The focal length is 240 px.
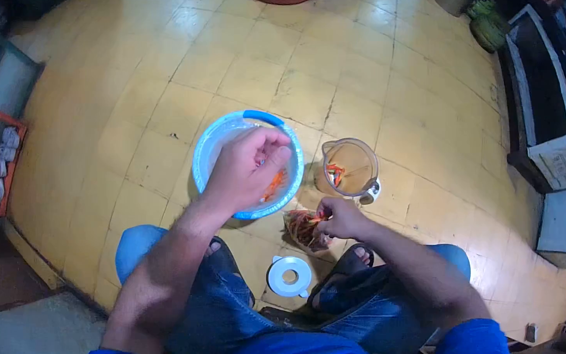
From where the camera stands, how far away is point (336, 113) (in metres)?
0.801

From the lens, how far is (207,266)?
389mm

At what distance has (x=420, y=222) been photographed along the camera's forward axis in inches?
30.53

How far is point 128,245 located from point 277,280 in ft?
1.612

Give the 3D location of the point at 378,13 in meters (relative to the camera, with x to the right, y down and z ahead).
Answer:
(0.479, -0.781, 0.892)

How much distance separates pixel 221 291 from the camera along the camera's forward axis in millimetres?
385

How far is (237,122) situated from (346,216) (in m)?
0.308

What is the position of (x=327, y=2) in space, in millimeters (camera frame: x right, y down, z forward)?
(218, -791, 869)

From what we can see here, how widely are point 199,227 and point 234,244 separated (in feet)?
1.533

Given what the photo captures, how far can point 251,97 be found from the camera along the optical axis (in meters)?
0.790

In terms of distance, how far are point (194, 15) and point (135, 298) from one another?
105.4 centimetres

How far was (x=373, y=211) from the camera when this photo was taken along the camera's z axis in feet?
2.569

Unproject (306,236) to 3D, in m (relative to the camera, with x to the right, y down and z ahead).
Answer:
(0.068, 0.171, 0.680)

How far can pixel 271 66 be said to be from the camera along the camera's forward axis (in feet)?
2.663

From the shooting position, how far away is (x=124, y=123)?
28.98 inches

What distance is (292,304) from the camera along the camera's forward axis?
0.700 metres

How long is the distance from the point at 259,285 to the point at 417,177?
67.0 cm
